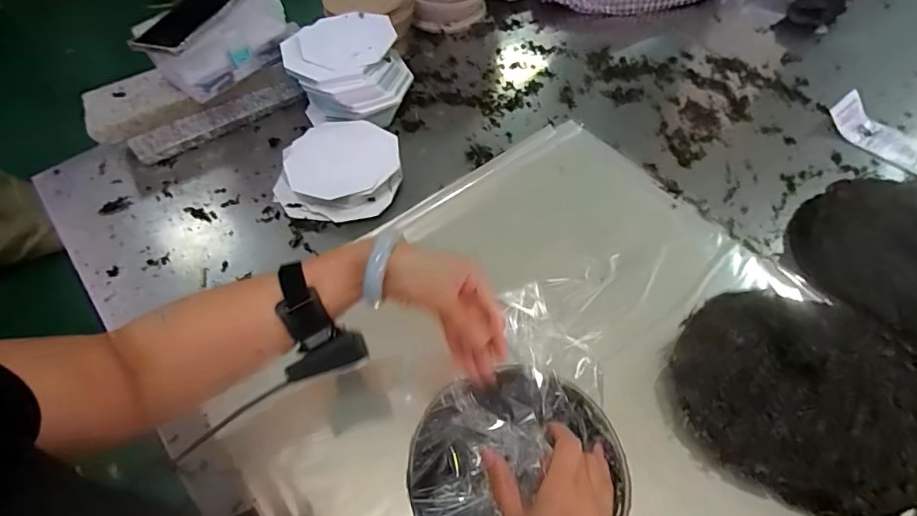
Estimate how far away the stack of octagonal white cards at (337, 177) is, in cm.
70.7
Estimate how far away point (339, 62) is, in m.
0.711
